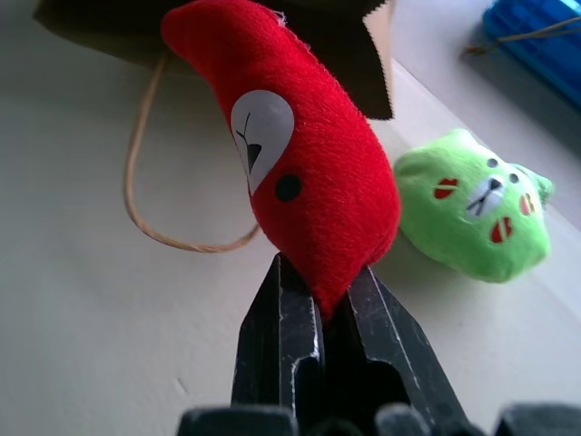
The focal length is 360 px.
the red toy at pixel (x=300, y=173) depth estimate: 77 millimeters.
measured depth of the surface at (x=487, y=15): 322 millimeters.
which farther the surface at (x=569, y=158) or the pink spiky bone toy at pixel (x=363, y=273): No pink spiky bone toy visible.
